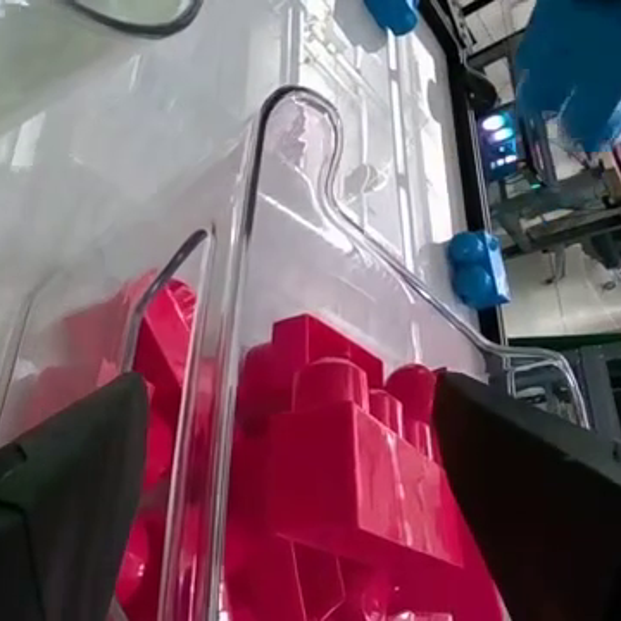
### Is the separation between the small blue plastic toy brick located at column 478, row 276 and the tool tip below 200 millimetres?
No.

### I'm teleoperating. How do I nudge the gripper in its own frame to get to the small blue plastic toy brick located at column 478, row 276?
Right: 200 millimetres, down: 88 millimetres and forward: 376 millimetres.

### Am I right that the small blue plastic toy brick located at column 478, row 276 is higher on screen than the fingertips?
Yes.

